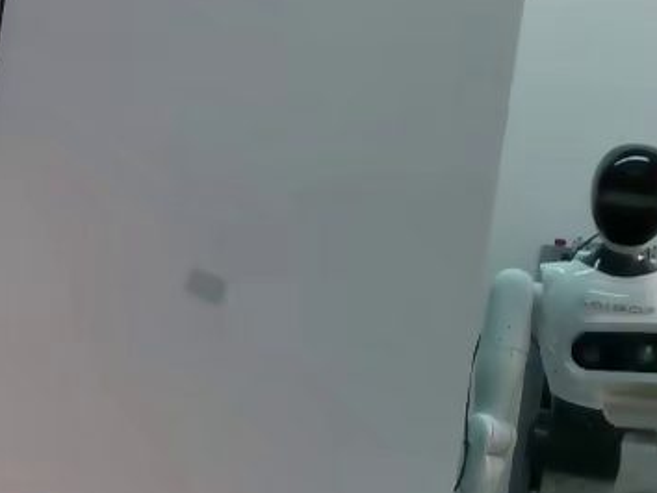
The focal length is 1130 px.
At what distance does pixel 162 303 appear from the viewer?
843mm

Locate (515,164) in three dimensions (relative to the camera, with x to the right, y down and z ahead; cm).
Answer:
(41.4, -18.2, 255.9)

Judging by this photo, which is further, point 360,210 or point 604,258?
point 604,258

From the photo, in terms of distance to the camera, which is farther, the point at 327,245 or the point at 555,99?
the point at 555,99

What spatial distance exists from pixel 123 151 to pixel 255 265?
13.5 cm

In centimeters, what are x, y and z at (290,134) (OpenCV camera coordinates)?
(-2.8, -8.3, 84.2)

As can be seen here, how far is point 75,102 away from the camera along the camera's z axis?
86.6cm

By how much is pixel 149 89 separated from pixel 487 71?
0.822 feet

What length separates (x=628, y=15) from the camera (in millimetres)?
2554

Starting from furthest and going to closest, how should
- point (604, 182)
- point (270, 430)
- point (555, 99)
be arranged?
point (555, 99), point (604, 182), point (270, 430)

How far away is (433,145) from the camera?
32.60 inches

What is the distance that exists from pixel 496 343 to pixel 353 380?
148.0cm

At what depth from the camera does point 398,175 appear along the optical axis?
83.0cm

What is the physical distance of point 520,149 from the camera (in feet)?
8.398

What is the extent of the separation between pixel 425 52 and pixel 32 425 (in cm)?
40.5

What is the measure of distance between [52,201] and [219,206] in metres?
0.131

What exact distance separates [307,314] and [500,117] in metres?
0.198

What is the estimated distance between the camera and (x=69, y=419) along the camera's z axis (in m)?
0.844

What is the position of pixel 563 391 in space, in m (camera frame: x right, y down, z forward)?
(0.471, 0.294, 2.290)

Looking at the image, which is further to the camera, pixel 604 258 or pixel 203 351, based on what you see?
pixel 604 258

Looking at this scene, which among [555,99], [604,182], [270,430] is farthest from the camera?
[555,99]

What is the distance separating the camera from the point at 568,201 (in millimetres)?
2534

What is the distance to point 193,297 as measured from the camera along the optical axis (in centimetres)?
84.0
